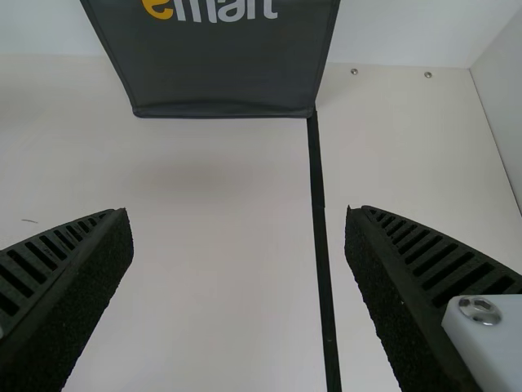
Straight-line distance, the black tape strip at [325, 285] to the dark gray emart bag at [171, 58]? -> 0.359 metres
